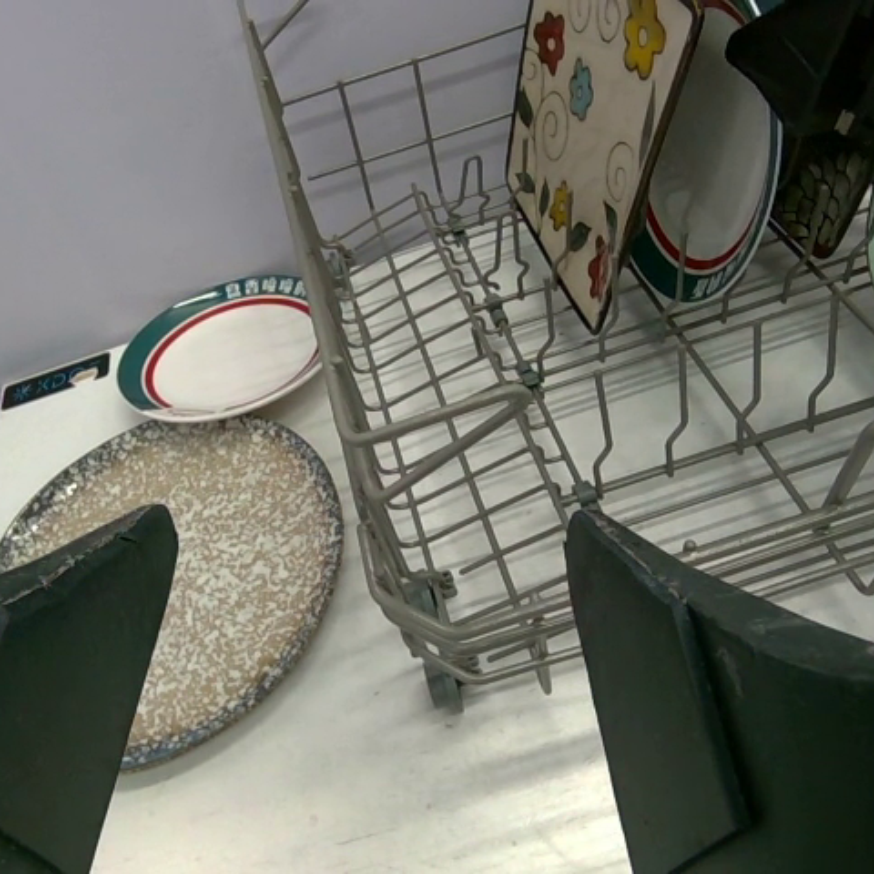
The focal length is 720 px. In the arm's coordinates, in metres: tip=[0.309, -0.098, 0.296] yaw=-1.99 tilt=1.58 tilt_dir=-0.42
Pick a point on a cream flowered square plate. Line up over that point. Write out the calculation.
Cream flowered square plate: pixel (607, 62)
Where the gripper would land: (498, 829)
Error right in the picture ~ 0.120 m
Error up in the picture ~ 0.375 m
Picture right, in the arm's axes = (cos(yaw), sin(yaw)) = (cos(-1.99), sin(-1.99)) = (-0.407, -0.913)
Picture up, in the arm's axes = (-sin(yaw), cos(yaw)) = (0.913, -0.407)
Move = error right * picture right + error up * picture up = 0.120 * (-0.407, -0.913) + 0.375 * (0.913, -0.407) = (0.294, -0.262) m
New position = tip + move = (0.309, -0.098) + (0.294, -0.262) = (0.603, -0.360) m
Distance to move = sqrt(0.294**2 + (-0.262)**2) = 0.394 m
Lined up before the move (within 0.02 m)? 0.394 >= 0.02, so no
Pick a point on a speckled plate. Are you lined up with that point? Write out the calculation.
Speckled plate: pixel (250, 496)
Where the gripper would land: (498, 829)
Error right in the picture ~ -0.161 m
Error up in the picture ~ 0.226 m
Picture right, in the arm's axes = (cos(yaw), sin(yaw)) = (cos(-1.99), sin(-1.99)) = (-0.407, -0.913)
Picture up, in the arm's axes = (-sin(yaw), cos(yaw)) = (0.913, -0.407)
Move = error right * picture right + error up * picture up = -0.161 * (-0.407, -0.913) + 0.226 * (0.913, -0.407) = (0.272, 0.055) m
New position = tip + move = (0.309, -0.098) + (0.272, 0.055) = (0.581, -0.043) m
Distance to move = sqrt(0.272**2 + 0.055**2) = 0.278 m
Lined up (within 0.02 m)? 0.278 >= 0.02, so no
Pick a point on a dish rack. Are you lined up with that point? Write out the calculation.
Dish rack: pixel (763, 428)
Where the gripper would land: (498, 829)
Error right in the picture ~ 0.196 m
Error up in the picture ~ 0.228 m
Picture right, in the arm's axes = (cos(yaw), sin(yaw)) = (cos(-1.99), sin(-1.99)) = (-0.407, -0.913)
Picture up, in the arm's axes = (-sin(yaw), cos(yaw)) = (0.913, -0.407)
Move = error right * picture right + error up * picture up = 0.196 * (-0.407, -0.913) + 0.228 * (0.913, -0.407) = (0.128, -0.272) m
New position = tip + move = (0.309, -0.098) + (0.128, -0.272) = (0.437, -0.370) m
Distance to move = sqrt(0.128**2 + (-0.272)**2) = 0.301 m
Lined up (within 0.02 m)? 0.301 >= 0.02, so no
